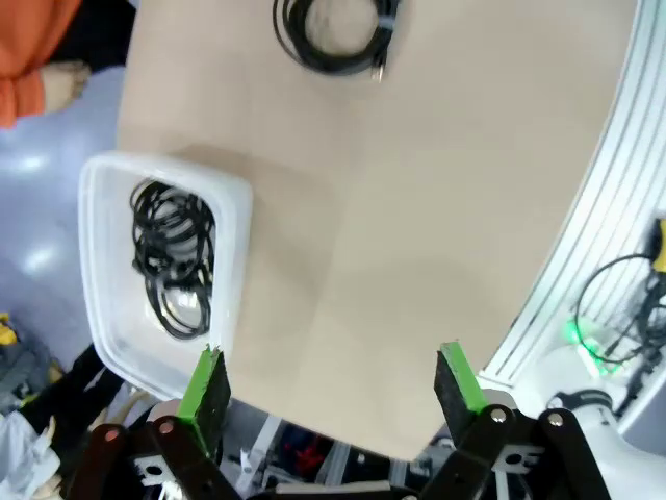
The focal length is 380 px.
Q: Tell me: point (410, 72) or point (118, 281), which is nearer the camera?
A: point (410, 72)
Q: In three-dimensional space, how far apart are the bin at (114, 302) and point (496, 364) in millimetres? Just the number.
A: 657
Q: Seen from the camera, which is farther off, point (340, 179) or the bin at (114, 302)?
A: bin at (114, 302)
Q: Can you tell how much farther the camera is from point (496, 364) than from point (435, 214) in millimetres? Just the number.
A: 220
